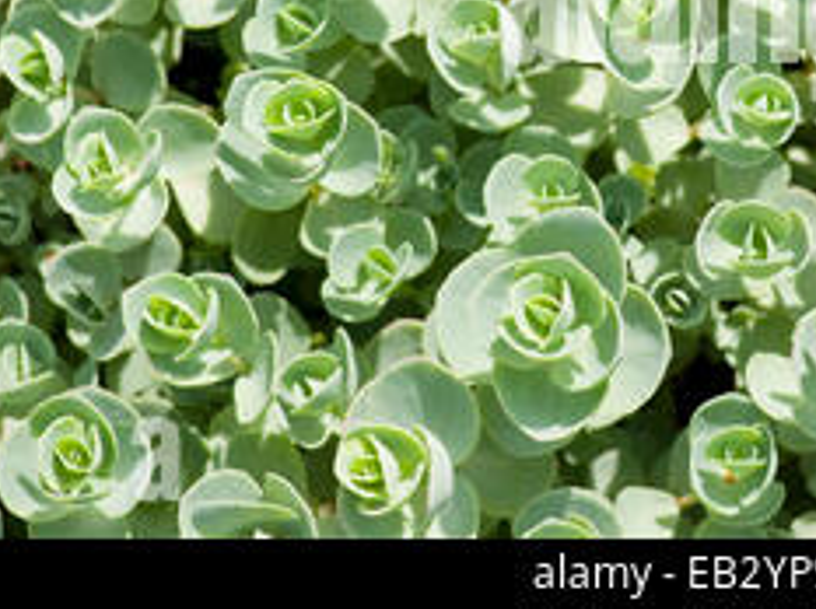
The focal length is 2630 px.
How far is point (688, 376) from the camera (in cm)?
52.8
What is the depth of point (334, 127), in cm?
48.2
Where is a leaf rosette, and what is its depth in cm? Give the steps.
Position in the image: (551, 330)
Endpoints: (478, 253), (628, 411)
Apparent size = sqrt((628 - 478)**2 + (411 - 253)**2) = 218 px
Actual size ~ 3.9 cm
Distance = focal length * actual size / apparent size = 2630 * 3.9 / 218 = 47.1 cm
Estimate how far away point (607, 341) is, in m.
0.470
